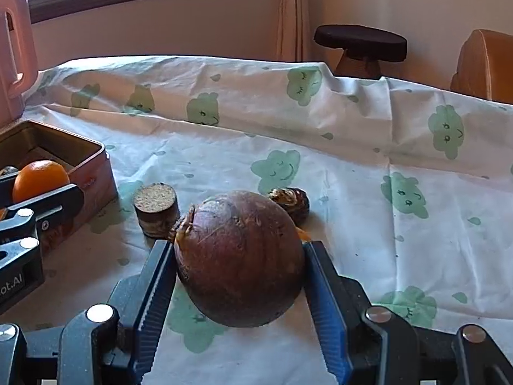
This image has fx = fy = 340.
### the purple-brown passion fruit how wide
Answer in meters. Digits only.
0.041

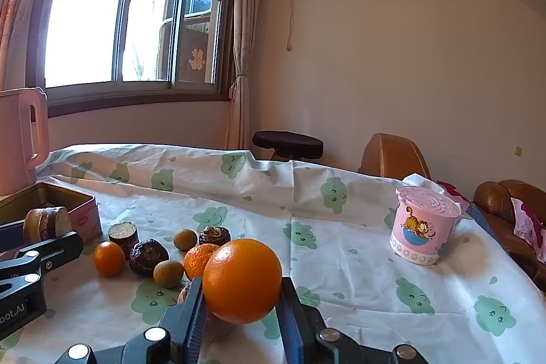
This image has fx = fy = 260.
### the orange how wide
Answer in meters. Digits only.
0.033

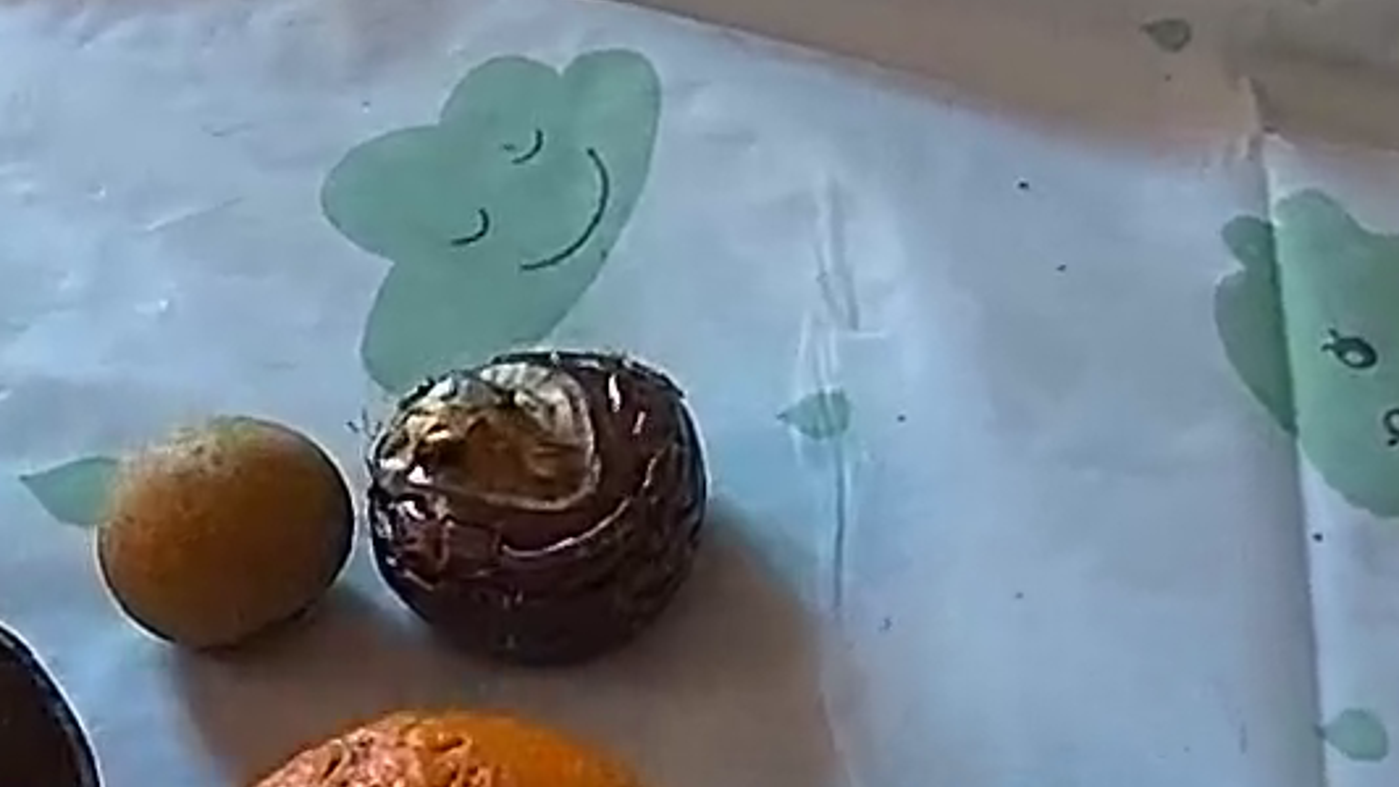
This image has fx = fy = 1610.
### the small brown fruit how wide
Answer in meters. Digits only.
0.028

